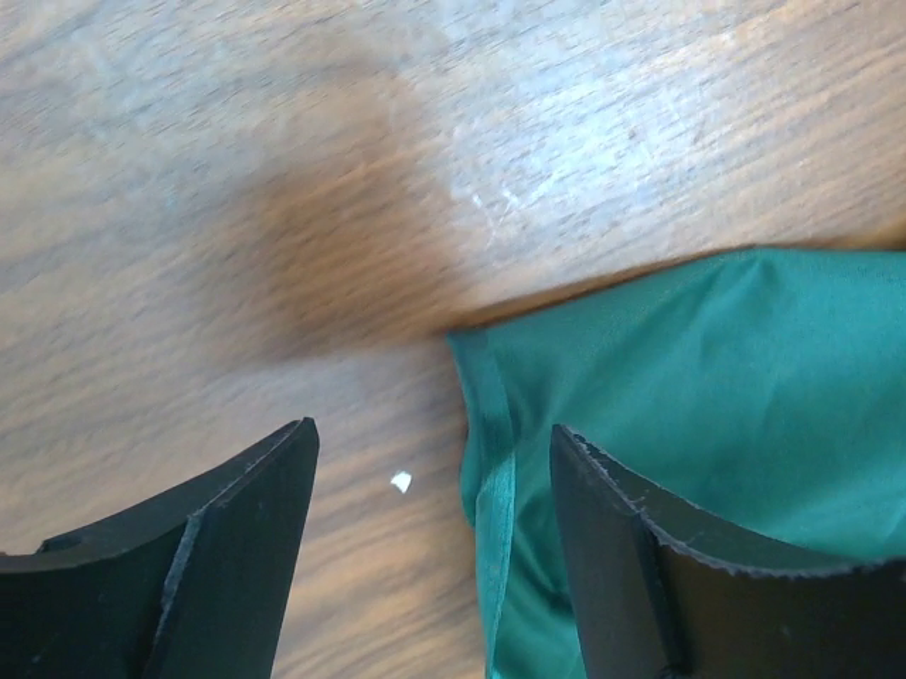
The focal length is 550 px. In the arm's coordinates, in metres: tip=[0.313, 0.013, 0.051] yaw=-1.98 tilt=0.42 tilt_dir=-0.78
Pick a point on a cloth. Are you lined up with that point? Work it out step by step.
Cloth: at (750, 361)
Spot straight below the gripper: (416, 366)
Gap right in the image ≈ 0.129 m
Gap up in the image ≈ -0.008 m
Image right, in the arm's axes = (cos(yaw), sin(yaw)) = (cos(-1.98), sin(-1.98)) = (-0.398, -0.917)
Image up, in the arm's axes = (-sin(yaw), cos(yaw)) = (0.917, -0.398)
Move = gap right * image right + gap up * image up = 0.129 * (-0.398, -0.917) + (-0.008) * (0.917, -0.398) = (-0.059, -0.115) m
New position = tip + move = (0.313, 0.013) + (-0.059, -0.115) = (0.254, -0.102) m
Distance to move = sqrt((-0.059)^2 + (-0.115)^2) = 0.129 m
Lined up (within 0.02 m)? 0.129 >= 0.02, so no
